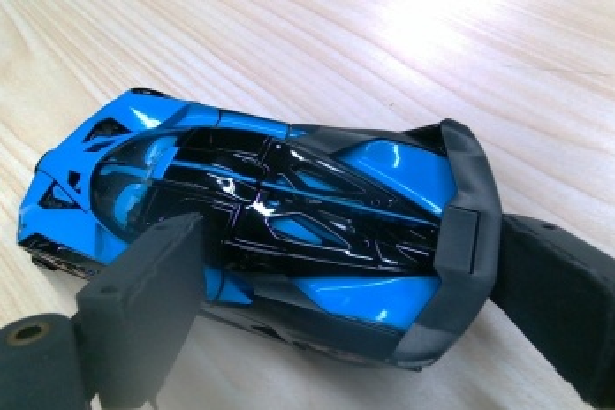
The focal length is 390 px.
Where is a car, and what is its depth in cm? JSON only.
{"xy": [350, 212], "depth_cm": 8.6}
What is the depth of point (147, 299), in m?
0.066
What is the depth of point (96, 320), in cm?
6.0
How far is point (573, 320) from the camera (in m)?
0.069
